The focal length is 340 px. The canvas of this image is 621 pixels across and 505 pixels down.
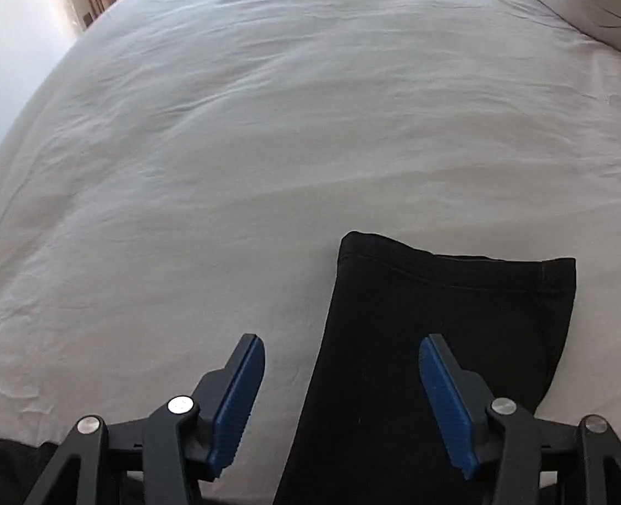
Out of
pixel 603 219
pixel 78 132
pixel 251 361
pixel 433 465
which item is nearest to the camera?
pixel 251 361

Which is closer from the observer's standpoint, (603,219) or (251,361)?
(251,361)

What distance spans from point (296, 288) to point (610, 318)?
0.217 m

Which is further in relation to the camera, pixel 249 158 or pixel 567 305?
pixel 249 158

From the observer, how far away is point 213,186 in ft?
0.757

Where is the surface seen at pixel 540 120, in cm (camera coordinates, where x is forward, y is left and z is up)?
(25.8, -22.4, 13.2)

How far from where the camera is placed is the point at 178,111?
0.281m

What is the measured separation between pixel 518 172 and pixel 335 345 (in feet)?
0.640

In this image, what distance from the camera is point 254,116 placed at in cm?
26.7

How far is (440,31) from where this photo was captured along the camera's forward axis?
35.2 centimetres

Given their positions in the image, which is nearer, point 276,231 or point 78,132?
point 276,231

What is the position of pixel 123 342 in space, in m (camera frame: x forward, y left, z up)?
(0.178, 0.115, -0.055)

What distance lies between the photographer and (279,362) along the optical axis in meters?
0.171

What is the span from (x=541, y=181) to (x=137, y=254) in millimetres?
306

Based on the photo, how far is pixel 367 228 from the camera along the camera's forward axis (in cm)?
20.4

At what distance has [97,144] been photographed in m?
0.270

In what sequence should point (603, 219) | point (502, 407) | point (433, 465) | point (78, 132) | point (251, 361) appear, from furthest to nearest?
point (78, 132)
point (603, 219)
point (433, 465)
point (251, 361)
point (502, 407)

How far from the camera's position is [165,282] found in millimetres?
197

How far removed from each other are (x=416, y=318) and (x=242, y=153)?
0.561 ft

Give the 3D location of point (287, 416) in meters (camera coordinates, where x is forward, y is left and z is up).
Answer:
(0.159, 0.013, -0.084)

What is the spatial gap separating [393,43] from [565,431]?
39.8 centimetres

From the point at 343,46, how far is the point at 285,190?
0.217 meters

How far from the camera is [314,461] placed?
144 millimetres
